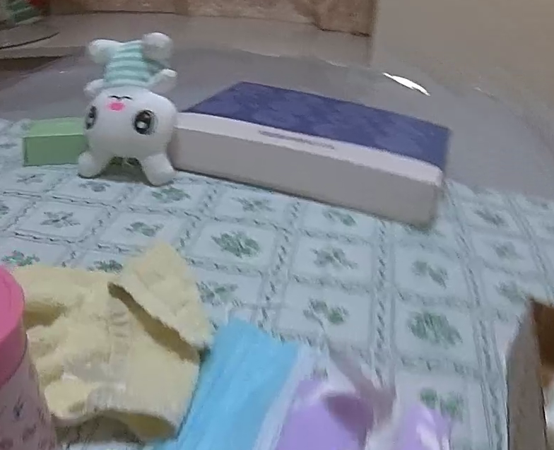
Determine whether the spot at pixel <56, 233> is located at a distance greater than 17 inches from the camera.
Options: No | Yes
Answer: Yes
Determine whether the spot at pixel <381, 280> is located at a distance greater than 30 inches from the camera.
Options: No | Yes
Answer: No
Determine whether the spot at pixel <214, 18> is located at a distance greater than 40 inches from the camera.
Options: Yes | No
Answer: Yes
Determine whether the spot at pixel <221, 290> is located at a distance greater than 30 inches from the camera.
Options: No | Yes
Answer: No
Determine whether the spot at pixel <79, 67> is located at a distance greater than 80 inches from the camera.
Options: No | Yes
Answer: No
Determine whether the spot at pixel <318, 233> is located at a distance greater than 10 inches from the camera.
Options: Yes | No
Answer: Yes
